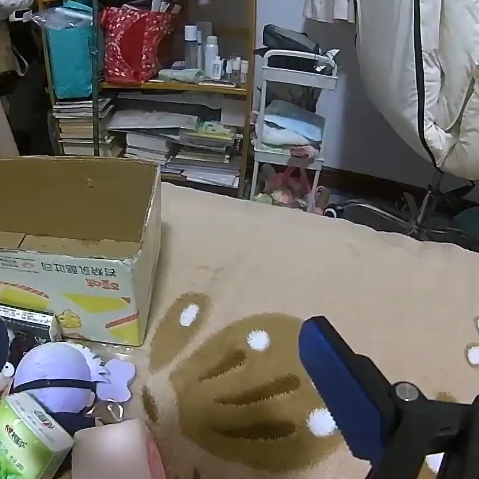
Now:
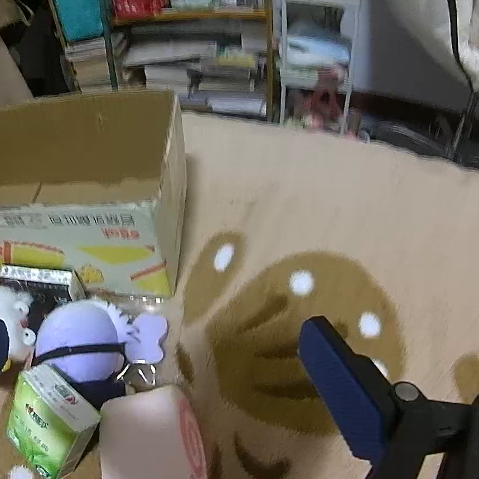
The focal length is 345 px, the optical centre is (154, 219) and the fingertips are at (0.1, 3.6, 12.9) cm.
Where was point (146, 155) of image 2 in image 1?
[129, 219]
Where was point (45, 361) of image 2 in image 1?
[24, 390]
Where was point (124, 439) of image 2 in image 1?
[96, 461]
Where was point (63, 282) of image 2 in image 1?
[45, 323]
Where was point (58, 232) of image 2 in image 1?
[47, 277]
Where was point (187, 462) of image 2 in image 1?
out of view
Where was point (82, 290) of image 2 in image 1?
[60, 334]
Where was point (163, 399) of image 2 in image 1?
[132, 429]
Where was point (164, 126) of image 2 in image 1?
[147, 194]
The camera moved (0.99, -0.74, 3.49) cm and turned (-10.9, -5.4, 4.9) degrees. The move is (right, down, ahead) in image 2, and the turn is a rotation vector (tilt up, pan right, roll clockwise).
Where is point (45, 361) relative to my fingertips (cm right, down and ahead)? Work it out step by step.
Same point in image 1: (24, 390)
Lens distortion: too large to triangulate
Estimated depth ≈ 21.7 cm
Right of the camera ≈ -7.6 cm
Down from the camera ≈ 9.8 cm
From the fingertips = (right, down, depth) - fingertips = (-7.6, 9.8, 21.7) - (0.1, 3.6, 12.9) = (-7.7, 6.2, 8.8) cm
Would the fingertips close on that exact spot? no
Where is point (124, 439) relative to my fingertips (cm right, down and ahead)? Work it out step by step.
Same point in image 1: (96, 461)
Lens distortion: too large to triangulate
Estimated depth ≈ 16.7 cm
Right of the camera ≈ -1.7 cm
Down from the camera ≈ 12.5 cm
From the fingertips = (right, down, depth) - fingertips = (-1.7, 12.5, 16.7) - (0.1, 3.6, 12.9) = (-1.8, 8.9, 3.8) cm
Would the fingertips close on that exact spot? no
